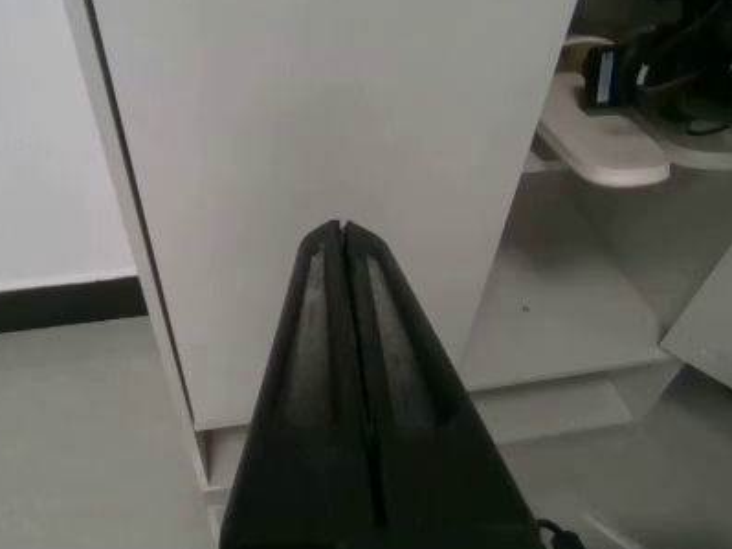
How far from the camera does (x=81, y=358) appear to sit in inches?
24.35

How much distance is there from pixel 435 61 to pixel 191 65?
0.365 feet

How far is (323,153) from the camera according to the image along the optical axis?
30.0 cm

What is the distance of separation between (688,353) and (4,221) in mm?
632

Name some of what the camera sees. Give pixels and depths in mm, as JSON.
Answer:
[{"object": "white slippers", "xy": [617, 145], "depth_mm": 392}]

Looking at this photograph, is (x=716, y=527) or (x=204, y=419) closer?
(x=204, y=419)

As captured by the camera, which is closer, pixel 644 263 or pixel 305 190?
pixel 305 190

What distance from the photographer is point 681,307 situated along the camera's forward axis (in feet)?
1.781

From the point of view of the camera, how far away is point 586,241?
62.5 cm

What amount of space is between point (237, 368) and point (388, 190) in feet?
0.555

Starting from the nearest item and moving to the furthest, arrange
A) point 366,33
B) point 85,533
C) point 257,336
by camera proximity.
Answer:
point 366,33 → point 257,336 → point 85,533

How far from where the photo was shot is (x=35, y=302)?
2.004ft

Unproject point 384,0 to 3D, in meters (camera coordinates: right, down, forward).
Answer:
(0.007, -0.115, 0.253)

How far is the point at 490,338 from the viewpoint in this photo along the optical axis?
21.49 inches

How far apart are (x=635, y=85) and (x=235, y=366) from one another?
0.315m

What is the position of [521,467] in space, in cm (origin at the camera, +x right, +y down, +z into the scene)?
(15.0, 18.9, 61.5)

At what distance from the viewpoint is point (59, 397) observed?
0.591m

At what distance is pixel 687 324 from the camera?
0.536 m
